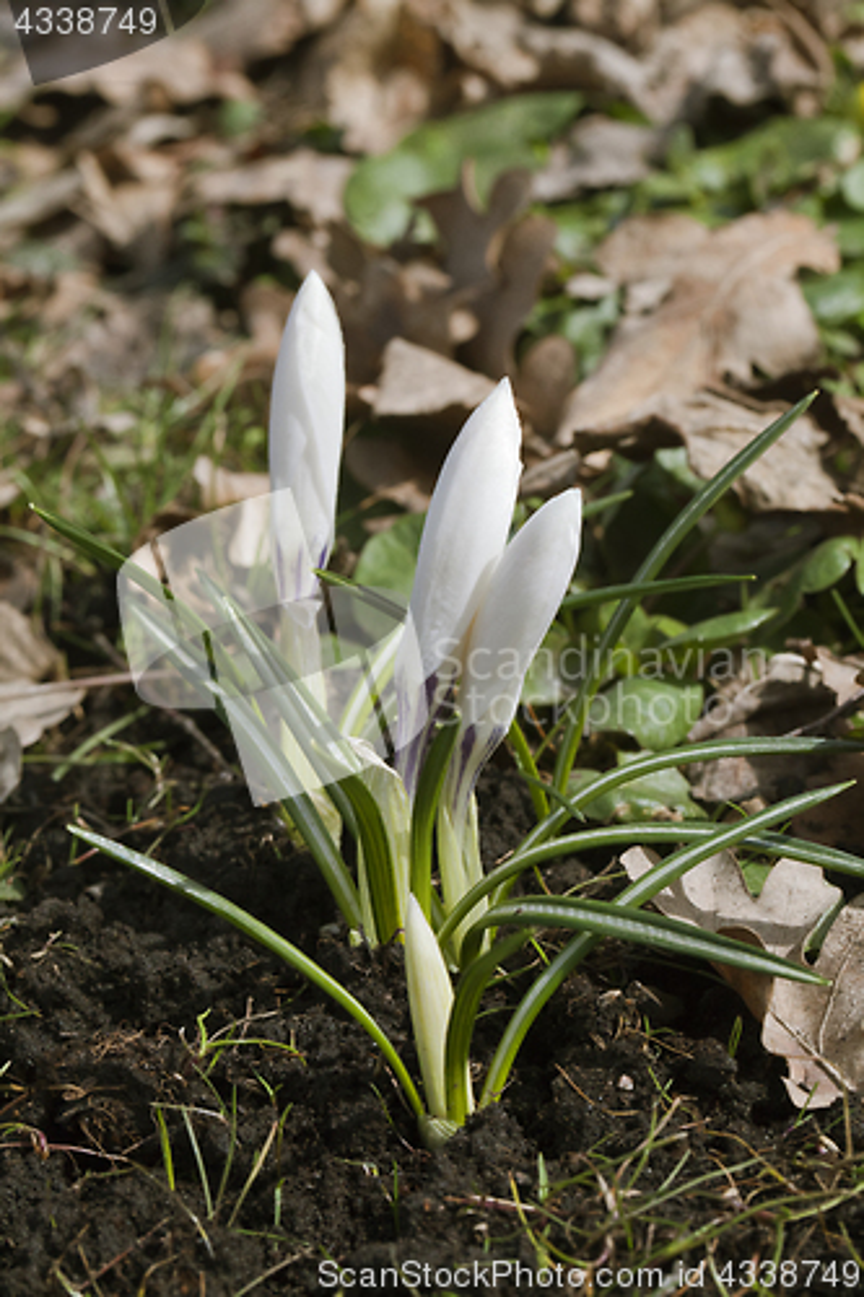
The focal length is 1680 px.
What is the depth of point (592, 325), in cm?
44.0
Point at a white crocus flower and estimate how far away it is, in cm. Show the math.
Position in the image: (304, 491)
Edge pixels: (315, 273), (336, 839)
Span in pixels = sqrt((336 - 315)**2 + (839 - 273)**2) = 566 px
Physical span ~ 8.9 cm
Distance from the camera = focal length * physical span / span in pixels = 1680 * 8.9 / 566 = 26.4 cm
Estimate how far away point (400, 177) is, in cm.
52.0
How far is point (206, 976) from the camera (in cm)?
26.4
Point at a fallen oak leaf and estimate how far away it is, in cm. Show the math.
Position in the image: (699, 312)
Edge pixels: (559, 429), (816, 226)
Span in pixels = sqrt((816 - 559)**2 + (429 - 226)**2) = 328 px
Physical span ~ 7.9 cm
Distance from the camera = focal length * physical span / span in pixels = 1680 * 7.9 / 328 = 40.5 cm
